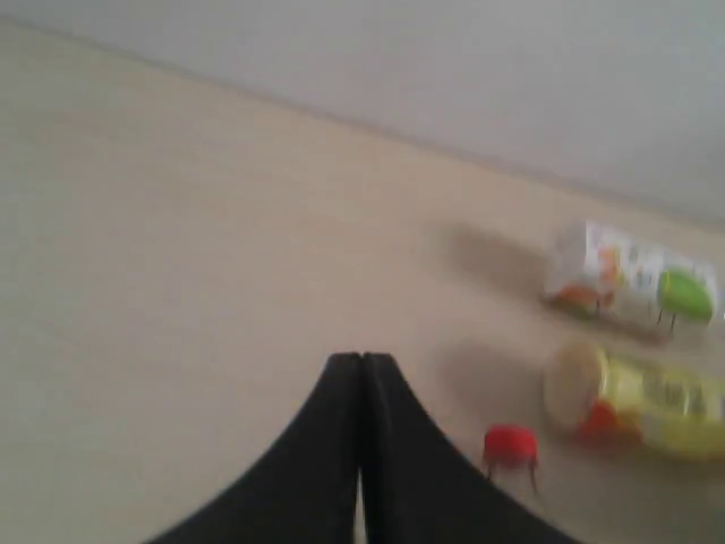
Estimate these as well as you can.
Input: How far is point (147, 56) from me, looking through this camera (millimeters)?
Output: 499 mm
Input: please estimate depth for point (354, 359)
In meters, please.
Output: 0.111 m
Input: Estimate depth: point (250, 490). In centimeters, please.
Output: 6.9 cm
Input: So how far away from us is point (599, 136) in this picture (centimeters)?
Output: 51.6 cm
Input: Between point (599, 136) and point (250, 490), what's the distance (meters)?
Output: 0.521 m
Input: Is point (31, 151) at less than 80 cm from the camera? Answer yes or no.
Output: yes
